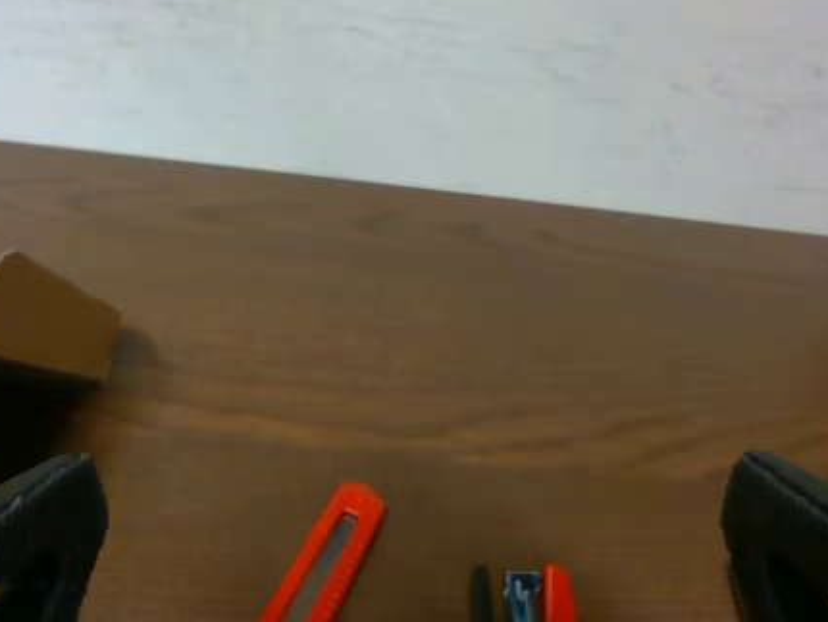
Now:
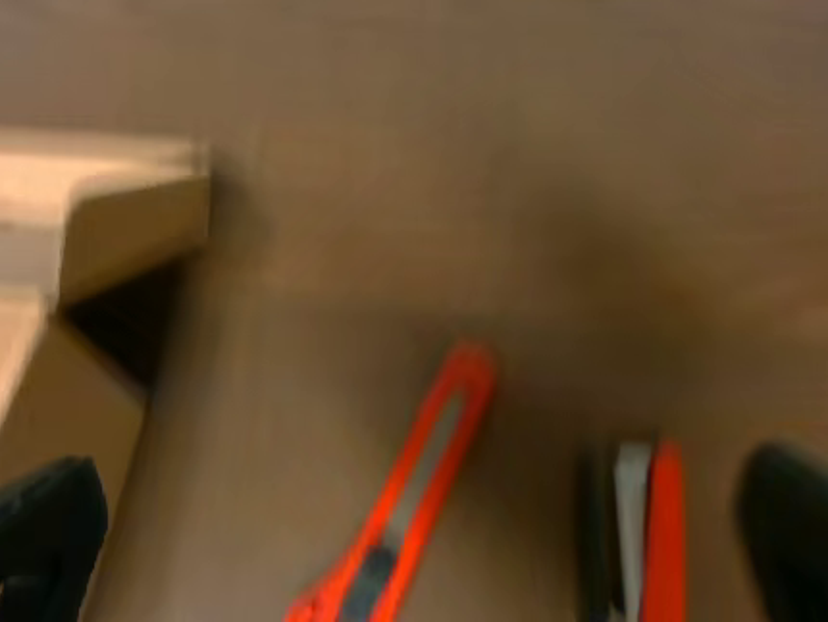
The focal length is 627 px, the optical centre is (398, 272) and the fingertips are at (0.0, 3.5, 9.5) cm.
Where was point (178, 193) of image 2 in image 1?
[93, 310]
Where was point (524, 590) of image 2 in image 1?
out of view
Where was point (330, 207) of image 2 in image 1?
[231, 360]
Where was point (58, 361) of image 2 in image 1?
out of view
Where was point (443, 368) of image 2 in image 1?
[333, 499]
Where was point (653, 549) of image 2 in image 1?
out of view
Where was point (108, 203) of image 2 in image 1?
[32, 272]
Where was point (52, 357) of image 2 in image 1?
out of view
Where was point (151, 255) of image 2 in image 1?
[52, 362]
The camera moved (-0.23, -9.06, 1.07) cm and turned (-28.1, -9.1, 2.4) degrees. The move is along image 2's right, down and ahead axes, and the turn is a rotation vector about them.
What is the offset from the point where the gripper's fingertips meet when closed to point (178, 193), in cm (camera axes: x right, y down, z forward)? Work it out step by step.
Same point in image 1: (93, 310)
Lens distortion: small
With the camera's turn undone = (93, 310) rotated by (28.1, 9.1, -2.4) degrees = (184, 4)
Parallax in y = 4 - 193 = -189 px
Pixels from centre = 4 - 272 = -268 px
Depth = (focal length * move down - pixels from centre * move ahead) / parallax = (627 * (-9.06) - (-268) * 1.07) / (-189) = (-5680.62 - (-286.76)) / (-189) = -5393.86 / (-189) = 28.5 cm
Right of the camera = (x - centre x) * depth / focal length = (178 - 398) * 28.5 / 627 = -10.0 cm
Down from the camera = (y - centre y) * depth / focal length = (193 - 272) * 28.5 / 627 = -3.6 cm
From the fingertips = (right, down, depth) - fingertips = (-10.0, -3.6, 28.5) - (0.0, 3.5, 9.5) = (-10.0, -7.1, 19.0) cm
Would the fingertips close on that exact spot? no
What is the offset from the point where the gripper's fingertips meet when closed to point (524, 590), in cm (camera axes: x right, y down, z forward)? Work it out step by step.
Same point in image 1: out of view, so can't triangulate
Depth by eye: about 25.0 cm
Right of the camera = (x - centre x) * depth / focal length = (524 - 398) * 25.0 / 627 = 5.0 cm
Down from the camera = (y - centre y) * depth / focal length = (590 - 272) * 25.0 / 627 = 12.7 cm
From the fingertips = (right, down, depth) - fingertips = (5.0, 12.7, 25.0) - (0.0, 3.5, 9.5) = (5.0, 9.2, 15.5) cm
Would the fingertips close on that exact spot? no
